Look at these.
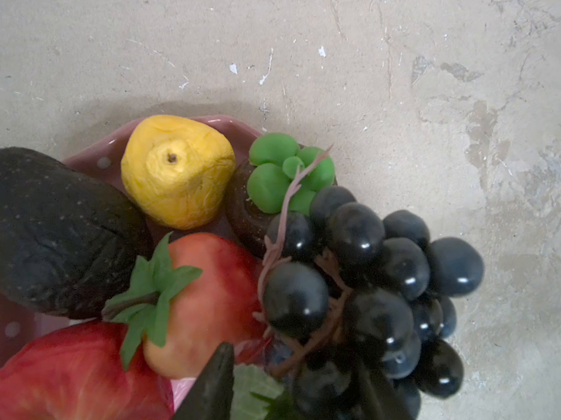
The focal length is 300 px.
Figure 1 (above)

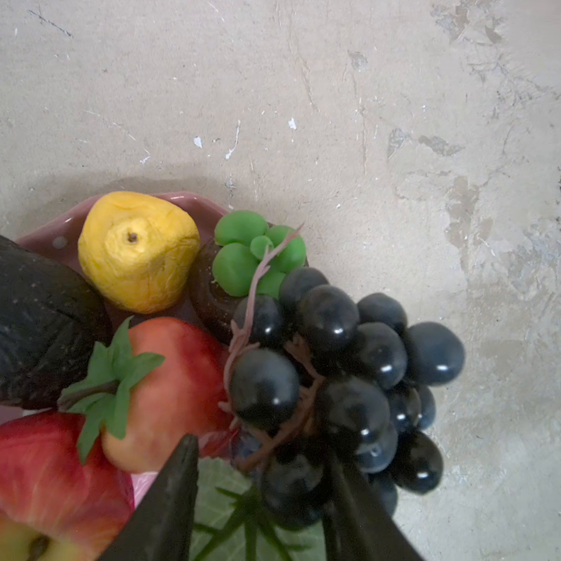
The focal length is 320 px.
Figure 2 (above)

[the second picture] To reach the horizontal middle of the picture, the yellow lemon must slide right.
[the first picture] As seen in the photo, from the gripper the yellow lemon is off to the left.
